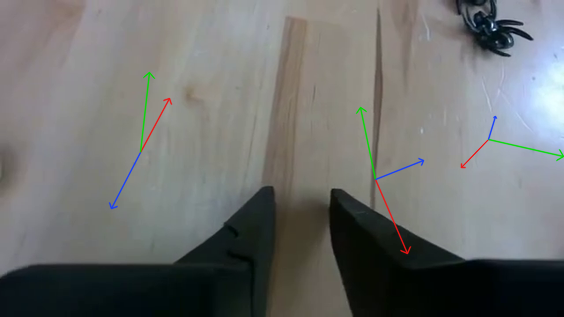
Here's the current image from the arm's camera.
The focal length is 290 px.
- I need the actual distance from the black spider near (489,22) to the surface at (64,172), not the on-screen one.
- I get 0.177 metres.
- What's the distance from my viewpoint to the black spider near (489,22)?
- Roughly 0.122 metres.
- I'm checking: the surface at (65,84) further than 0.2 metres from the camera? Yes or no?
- no
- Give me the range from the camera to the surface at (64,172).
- Around 0.096 metres.
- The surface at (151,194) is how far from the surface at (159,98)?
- I'd say 0.036 metres.
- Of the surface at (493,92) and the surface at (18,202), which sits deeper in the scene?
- The surface at (493,92) is the farther one.
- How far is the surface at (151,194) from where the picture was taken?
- 0.098 metres.
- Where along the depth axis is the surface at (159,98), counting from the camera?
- Estimated at 0.106 metres.
